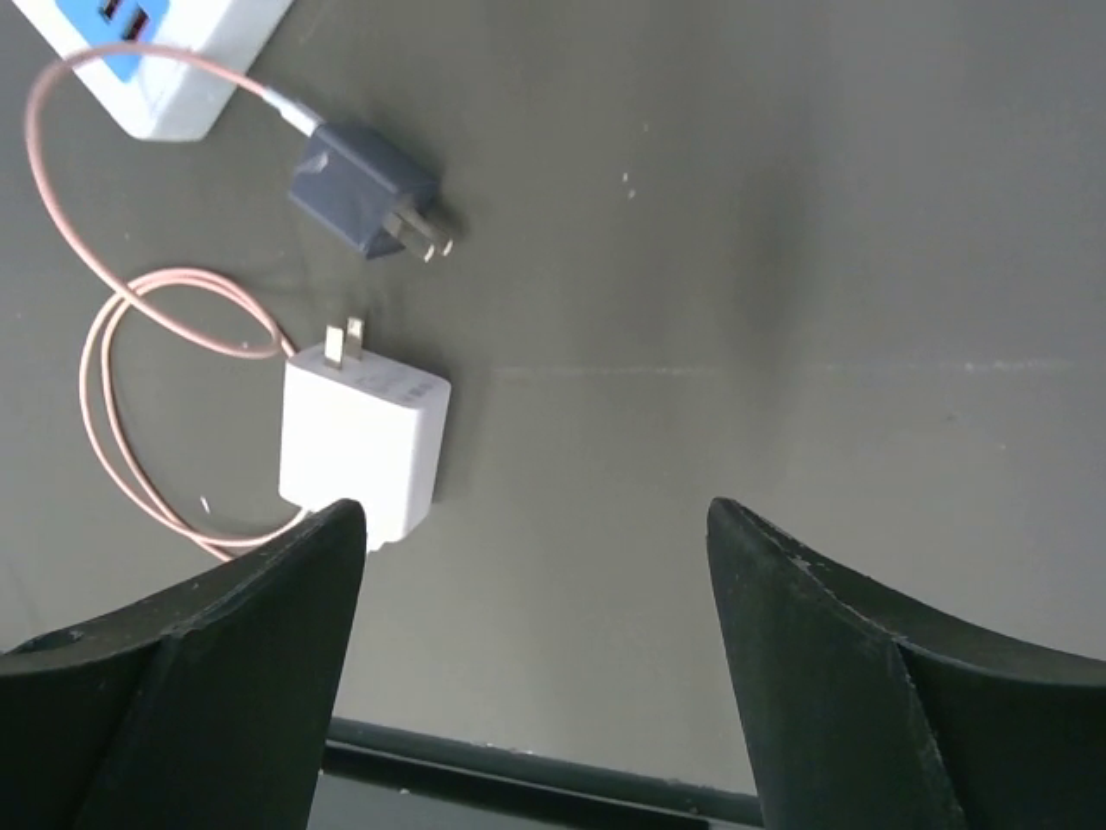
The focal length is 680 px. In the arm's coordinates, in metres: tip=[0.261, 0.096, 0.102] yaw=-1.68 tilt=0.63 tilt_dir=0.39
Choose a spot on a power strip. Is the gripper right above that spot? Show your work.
Power strip: pixel (159, 99)
Spot straight below the gripper: (627, 399)
Error right in the picture ~ -0.149 m
Error up in the picture ~ 0.094 m
Picture right, in the arm's axes = (cos(yaw), sin(yaw)) = (cos(-1.68), sin(-1.68)) = (-0.109, -0.994)
Picture up, in the arm's axes = (-sin(yaw), cos(yaw)) = (0.994, -0.109)
Move = error right * picture right + error up * picture up = -0.149 * (-0.109, -0.994) + 0.094 * (0.994, -0.109) = (0.110, 0.138) m
New position = tip + move = (0.261, 0.096) + (0.110, 0.138) = (0.371, 0.234) m
Distance to move = sqrt(0.110**2 + 0.138**2) = 0.176 m
Lined up (within 0.02 m)? 0.176 >= 0.02, so no
